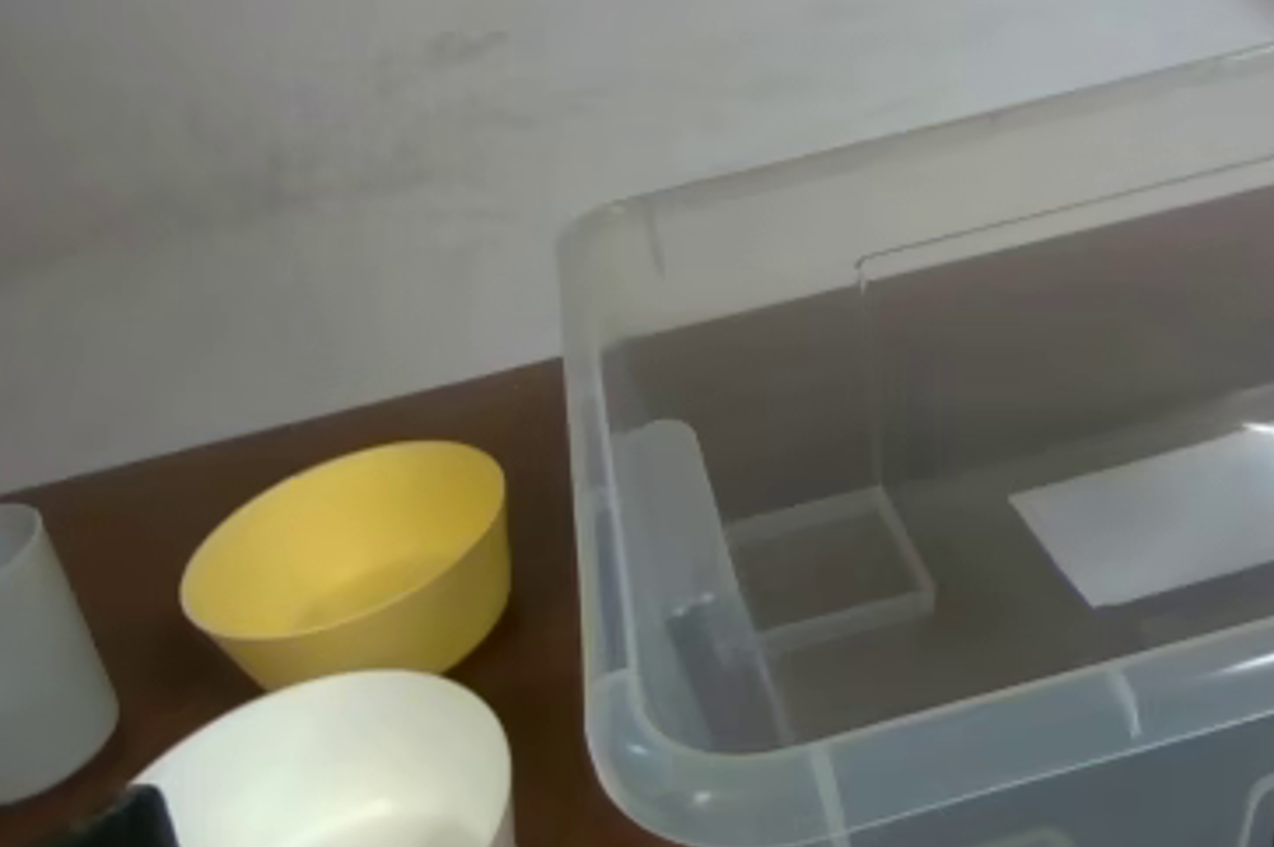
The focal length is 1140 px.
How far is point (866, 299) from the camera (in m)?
0.404
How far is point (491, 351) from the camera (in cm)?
63.5
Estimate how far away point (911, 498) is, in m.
0.434
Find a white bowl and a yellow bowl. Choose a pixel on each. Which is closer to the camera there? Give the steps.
White bowl: pixel (337, 792), depth ≈ 33.9 cm
Yellow bowl: pixel (344, 579), depth ≈ 44.4 cm
Depths: 33.9 < 44.4
Closer to the camera: white bowl
